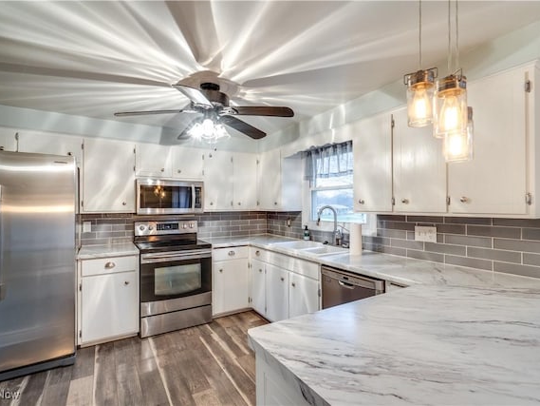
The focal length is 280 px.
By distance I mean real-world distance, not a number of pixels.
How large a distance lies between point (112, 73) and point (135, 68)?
0.70ft

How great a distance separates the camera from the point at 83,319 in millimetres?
2645

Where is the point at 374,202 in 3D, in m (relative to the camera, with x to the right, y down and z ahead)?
(0.88, -0.01, 2.35)

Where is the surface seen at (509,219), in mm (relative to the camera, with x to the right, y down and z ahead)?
(1546, 104, 1796)

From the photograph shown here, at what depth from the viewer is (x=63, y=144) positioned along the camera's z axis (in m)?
2.84

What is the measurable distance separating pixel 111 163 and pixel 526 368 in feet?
11.4

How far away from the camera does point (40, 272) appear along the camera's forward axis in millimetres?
2264

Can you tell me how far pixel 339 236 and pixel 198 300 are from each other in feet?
5.69

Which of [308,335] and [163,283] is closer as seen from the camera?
[308,335]

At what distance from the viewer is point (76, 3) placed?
1.32m

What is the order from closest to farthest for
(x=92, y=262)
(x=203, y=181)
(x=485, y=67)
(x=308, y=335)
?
(x=308, y=335) < (x=485, y=67) < (x=92, y=262) < (x=203, y=181)

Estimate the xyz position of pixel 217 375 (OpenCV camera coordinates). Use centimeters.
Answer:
(-42, 138, 224)

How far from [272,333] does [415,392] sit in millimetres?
465

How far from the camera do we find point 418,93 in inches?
44.4

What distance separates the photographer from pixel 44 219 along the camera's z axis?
2266 millimetres

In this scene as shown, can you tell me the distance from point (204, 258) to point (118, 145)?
1.58 meters

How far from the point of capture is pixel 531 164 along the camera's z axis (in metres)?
1.48

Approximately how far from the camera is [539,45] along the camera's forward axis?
4.81 ft

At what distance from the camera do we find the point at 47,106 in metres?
2.64

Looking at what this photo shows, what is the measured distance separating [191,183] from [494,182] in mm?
2973

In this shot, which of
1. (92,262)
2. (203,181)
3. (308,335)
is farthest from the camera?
(203,181)

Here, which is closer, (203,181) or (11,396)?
(11,396)

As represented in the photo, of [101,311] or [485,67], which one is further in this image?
[101,311]
